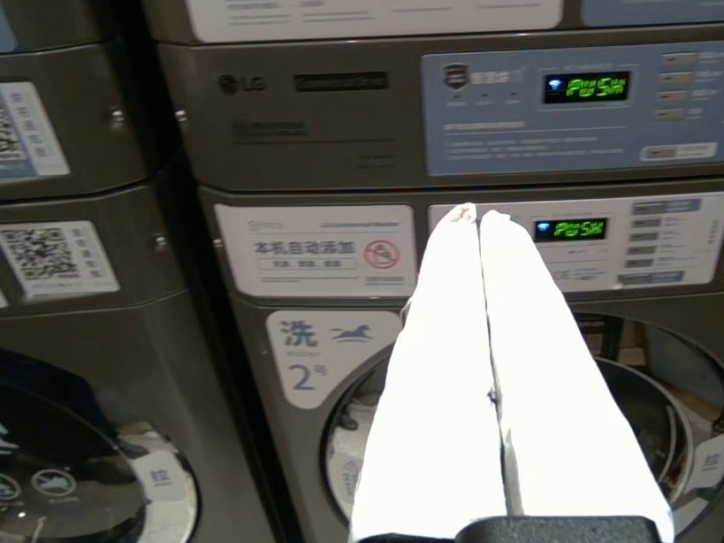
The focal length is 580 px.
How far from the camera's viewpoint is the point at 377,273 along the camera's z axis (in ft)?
1.93

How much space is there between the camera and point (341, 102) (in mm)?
489

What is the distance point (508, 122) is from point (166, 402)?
1.758 ft

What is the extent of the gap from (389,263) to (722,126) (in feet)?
1.06

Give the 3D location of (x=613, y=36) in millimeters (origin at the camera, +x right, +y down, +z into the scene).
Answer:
(195, -183, 431)

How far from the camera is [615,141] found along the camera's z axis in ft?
1.57

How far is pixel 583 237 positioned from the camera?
537 mm

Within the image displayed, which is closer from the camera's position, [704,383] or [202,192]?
[202,192]

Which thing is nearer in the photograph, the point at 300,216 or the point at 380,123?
the point at 380,123

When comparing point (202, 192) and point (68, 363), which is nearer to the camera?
point (202, 192)

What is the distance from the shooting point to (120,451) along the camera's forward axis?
806 mm

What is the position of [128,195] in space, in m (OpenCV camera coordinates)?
(-0.226, -0.075, 0.597)

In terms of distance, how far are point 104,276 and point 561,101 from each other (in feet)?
1.60

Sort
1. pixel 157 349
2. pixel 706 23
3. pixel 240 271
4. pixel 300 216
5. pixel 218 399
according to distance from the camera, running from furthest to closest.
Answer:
pixel 218 399, pixel 157 349, pixel 240 271, pixel 300 216, pixel 706 23

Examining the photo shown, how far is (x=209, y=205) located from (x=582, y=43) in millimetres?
372

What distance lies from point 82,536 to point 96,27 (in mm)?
763

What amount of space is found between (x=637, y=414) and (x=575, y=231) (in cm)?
30.0

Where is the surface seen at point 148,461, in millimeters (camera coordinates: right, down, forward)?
(-281, 253, 811)

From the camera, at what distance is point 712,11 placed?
41.4cm

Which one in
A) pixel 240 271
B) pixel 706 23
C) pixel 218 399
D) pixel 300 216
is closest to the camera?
pixel 706 23

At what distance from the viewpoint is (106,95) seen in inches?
21.54

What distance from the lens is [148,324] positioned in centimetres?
67.7

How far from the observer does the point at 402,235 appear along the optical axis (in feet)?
1.83
